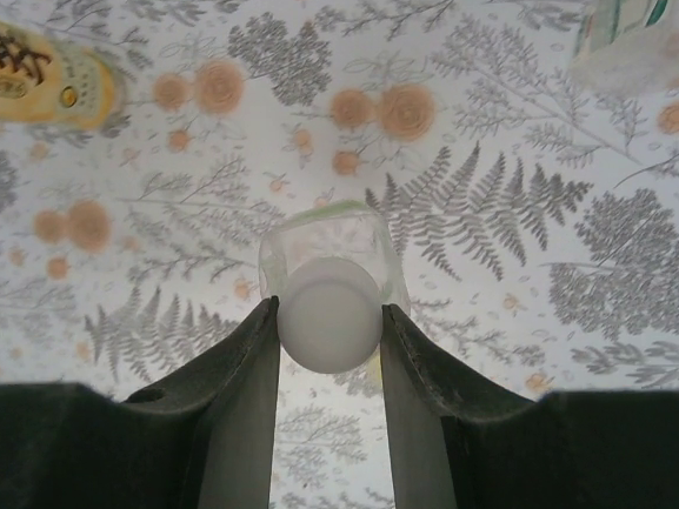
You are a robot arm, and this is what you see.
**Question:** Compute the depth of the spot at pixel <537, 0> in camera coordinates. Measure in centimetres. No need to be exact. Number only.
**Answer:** 30

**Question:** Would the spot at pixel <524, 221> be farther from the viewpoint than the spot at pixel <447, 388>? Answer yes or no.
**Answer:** yes

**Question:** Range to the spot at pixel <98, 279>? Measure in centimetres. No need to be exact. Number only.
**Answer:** 42

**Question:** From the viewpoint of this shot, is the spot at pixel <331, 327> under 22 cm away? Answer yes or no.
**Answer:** yes

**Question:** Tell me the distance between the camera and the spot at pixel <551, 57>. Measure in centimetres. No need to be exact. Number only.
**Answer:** 31

